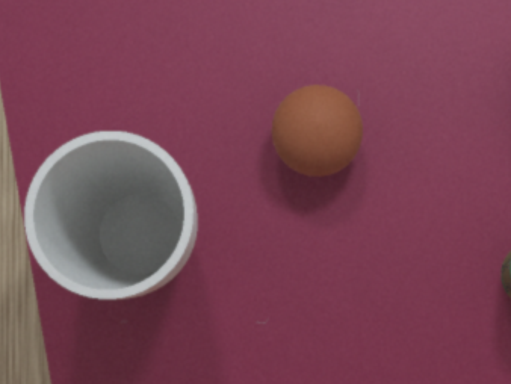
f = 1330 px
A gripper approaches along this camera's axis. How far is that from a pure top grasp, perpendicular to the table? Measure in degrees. 7
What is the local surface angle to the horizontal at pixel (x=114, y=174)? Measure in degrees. 81
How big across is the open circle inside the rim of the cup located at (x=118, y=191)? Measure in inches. 3.2
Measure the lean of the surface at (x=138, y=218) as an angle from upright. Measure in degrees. 90
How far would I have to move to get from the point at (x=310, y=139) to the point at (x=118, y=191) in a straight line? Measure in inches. 5.0
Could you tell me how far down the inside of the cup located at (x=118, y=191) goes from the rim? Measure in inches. 5.0
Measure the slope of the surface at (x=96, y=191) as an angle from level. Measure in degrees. 80
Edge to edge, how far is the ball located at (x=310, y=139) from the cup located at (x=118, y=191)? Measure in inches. 2.5
